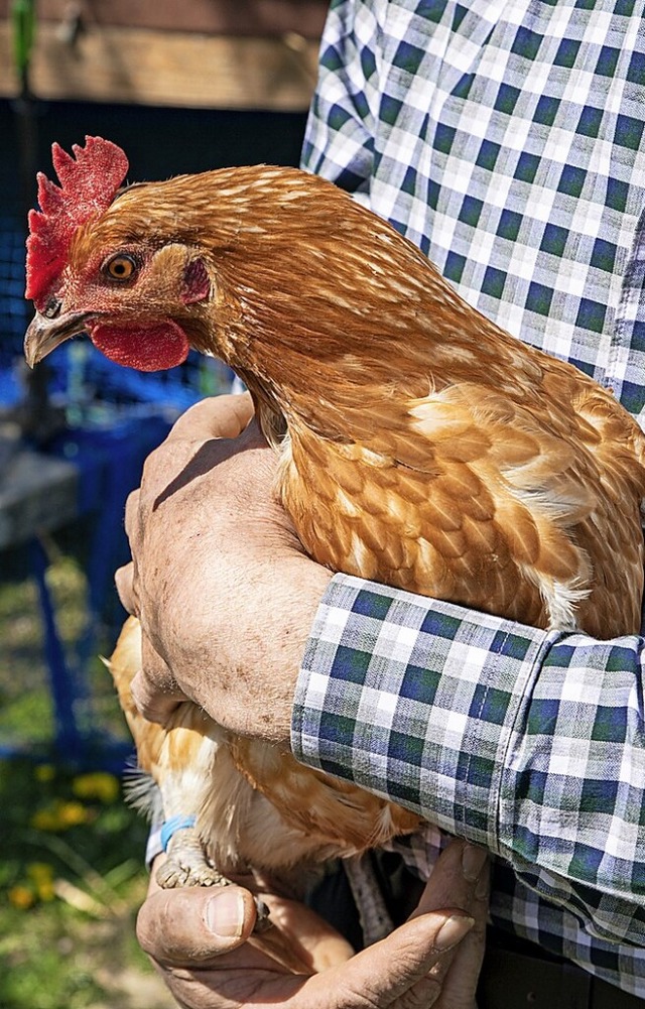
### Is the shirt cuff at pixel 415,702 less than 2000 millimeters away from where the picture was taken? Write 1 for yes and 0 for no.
1

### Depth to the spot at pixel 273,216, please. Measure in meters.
The distance between the lens and the spot at pixel 273,216 is 0.720 meters.

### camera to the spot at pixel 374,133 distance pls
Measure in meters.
Seen from the camera, the spot at pixel 374,133 lies at a depth of 0.839 meters.

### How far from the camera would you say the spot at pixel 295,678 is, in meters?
The distance between the lens and the spot at pixel 295,678 is 0.658 meters.

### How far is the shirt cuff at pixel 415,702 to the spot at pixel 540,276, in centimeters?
The vector from the shirt cuff at pixel 415,702 to the spot at pixel 540,276 has a length of 21.8 centimeters.

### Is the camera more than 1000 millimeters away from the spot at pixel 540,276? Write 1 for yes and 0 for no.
0

